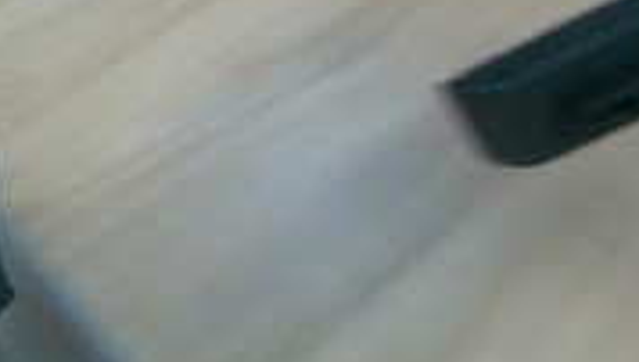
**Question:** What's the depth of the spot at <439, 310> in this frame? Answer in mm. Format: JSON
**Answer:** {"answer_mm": 295}

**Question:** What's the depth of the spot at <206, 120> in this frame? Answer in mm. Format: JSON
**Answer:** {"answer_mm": 332}

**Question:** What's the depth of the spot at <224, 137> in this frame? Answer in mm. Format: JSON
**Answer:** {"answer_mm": 328}

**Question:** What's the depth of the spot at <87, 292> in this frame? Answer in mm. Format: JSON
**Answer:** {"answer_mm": 287}

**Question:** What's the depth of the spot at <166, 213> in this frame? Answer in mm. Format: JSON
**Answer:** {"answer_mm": 307}

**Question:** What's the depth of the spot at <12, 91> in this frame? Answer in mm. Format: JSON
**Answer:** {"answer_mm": 332}

